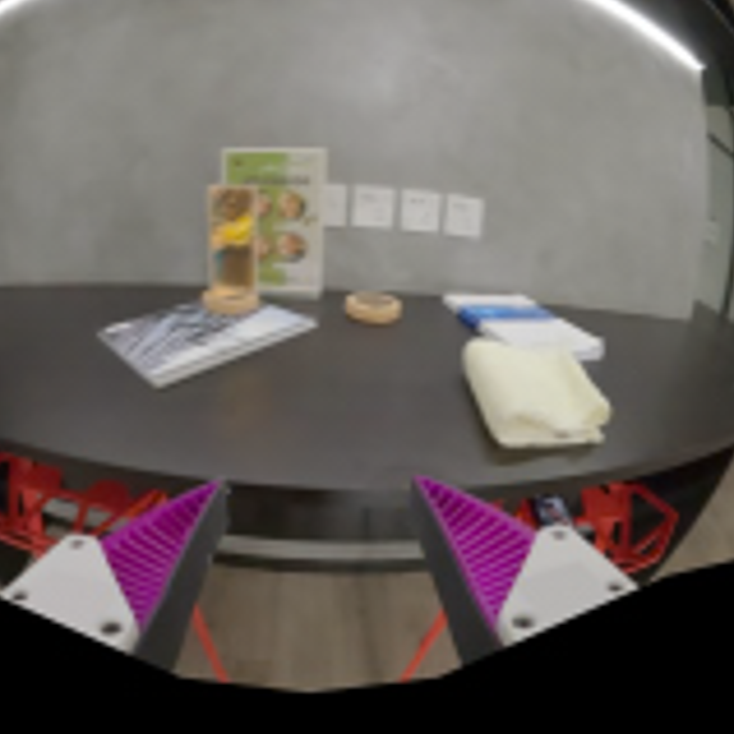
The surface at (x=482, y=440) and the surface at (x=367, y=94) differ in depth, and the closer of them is the surface at (x=482, y=440).
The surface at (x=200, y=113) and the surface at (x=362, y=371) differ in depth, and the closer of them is the surface at (x=362, y=371).
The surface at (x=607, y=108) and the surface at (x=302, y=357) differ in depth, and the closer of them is the surface at (x=302, y=357).
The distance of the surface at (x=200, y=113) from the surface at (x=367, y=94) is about 0.360 meters.
